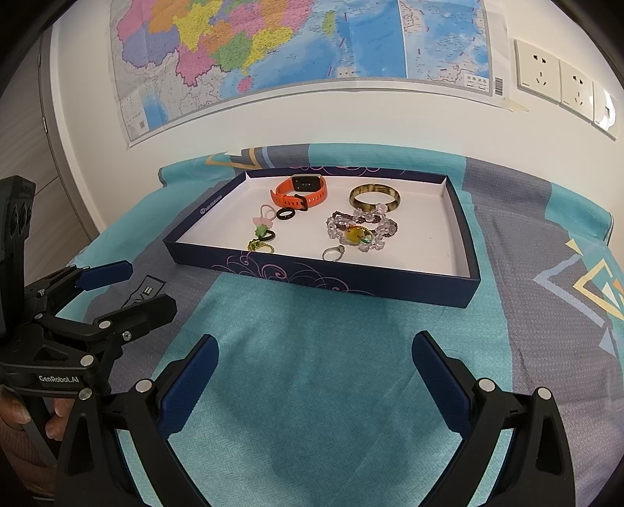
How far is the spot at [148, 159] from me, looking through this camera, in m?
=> 0.527 m or so.
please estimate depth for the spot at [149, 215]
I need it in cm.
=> It's about 36.9 cm away.
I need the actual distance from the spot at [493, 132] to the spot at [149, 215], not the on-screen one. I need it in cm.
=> They're about 60.7 cm apart.
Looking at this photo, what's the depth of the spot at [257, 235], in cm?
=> 24.8 cm or so.
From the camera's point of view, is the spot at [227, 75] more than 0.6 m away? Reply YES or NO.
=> NO
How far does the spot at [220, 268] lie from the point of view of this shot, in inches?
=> It's roughly 8.5 in from the lens.
